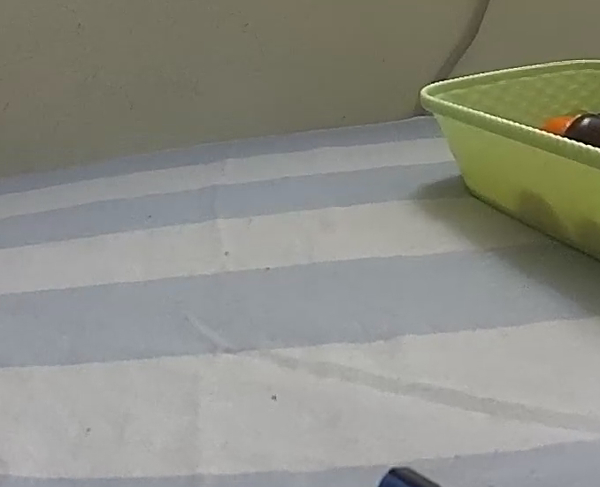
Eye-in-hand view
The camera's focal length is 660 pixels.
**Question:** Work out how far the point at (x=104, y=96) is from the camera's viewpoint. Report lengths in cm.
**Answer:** The depth is 51.7 cm.

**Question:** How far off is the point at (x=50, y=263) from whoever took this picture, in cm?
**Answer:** The camera is 33.3 cm from the point at (x=50, y=263).

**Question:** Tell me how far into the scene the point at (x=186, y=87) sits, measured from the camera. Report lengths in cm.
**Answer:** 51.8 cm from the camera.

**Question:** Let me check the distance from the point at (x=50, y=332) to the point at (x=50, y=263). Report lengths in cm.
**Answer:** 7.5 cm or so.

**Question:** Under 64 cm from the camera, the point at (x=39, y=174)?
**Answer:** yes

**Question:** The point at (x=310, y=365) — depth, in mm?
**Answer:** Approximately 229 mm.

